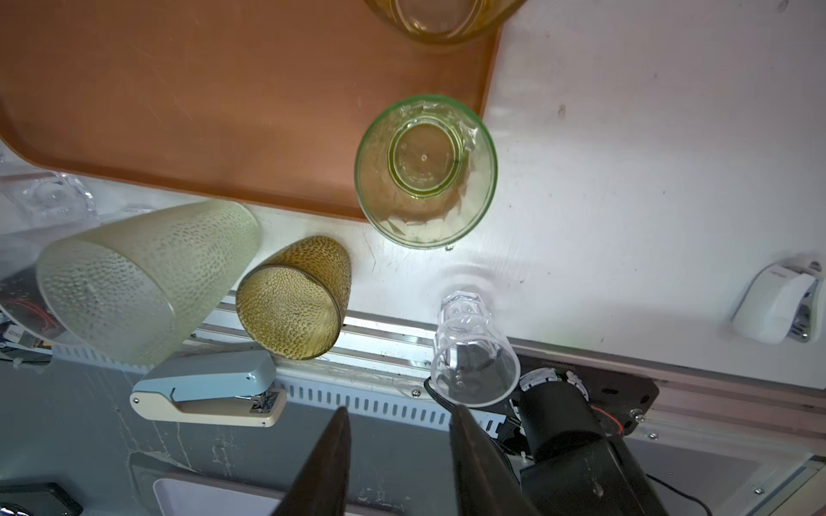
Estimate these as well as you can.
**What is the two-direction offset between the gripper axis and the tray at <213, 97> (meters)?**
left by 0.132 m, up by 0.090 m

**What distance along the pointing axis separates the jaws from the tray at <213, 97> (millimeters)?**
181 mm

